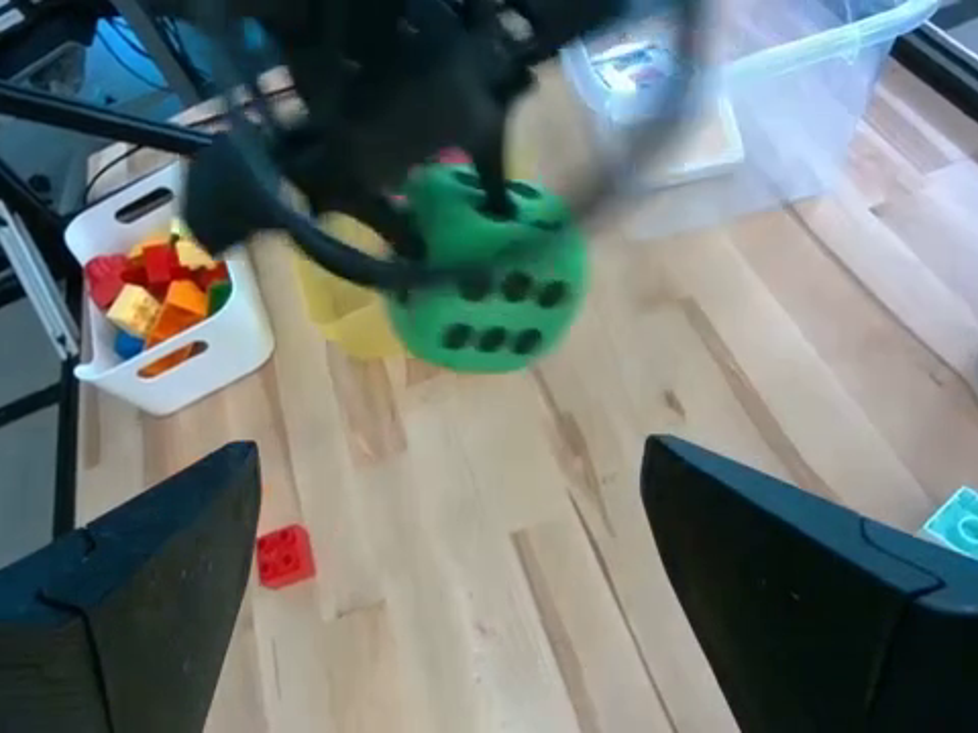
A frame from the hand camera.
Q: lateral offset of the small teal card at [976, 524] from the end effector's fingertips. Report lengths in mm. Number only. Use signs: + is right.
271

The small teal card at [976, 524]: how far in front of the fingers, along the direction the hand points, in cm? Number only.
18.0

